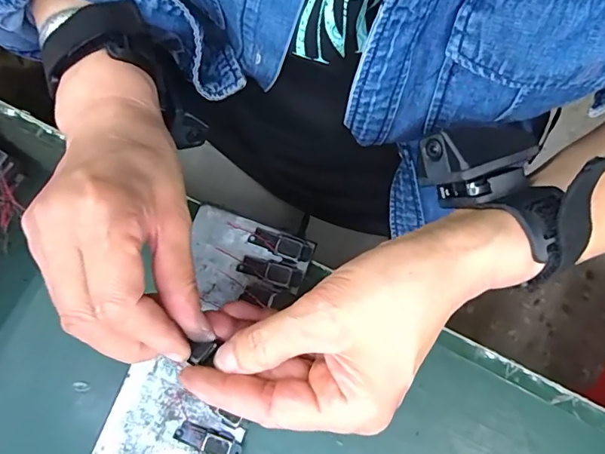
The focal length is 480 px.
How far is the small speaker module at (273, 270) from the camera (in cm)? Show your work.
Edge pixels: (240, 262), (301, 282)
Physical size ≈ 4.1 cm
Size in pixels = sqrt((301 - 240)^2 + (282 - 262)^2) = 64 px
Distance from the camera = focal length * physical size / size in pixels = 480 * 4.1 / 64 = 30.7 cm
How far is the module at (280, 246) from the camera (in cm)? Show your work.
Edge pixels: (249, 236), (312, 253)
Physical size ≈ 4.2 cm
Size in pixels = sqrt((312 - 249)^2 + (253 - 236)^2) = 65 px
Distance from the camera = focal length * physical size / size in pixels = 480 * 4.2 / 65 = 31.0 cm
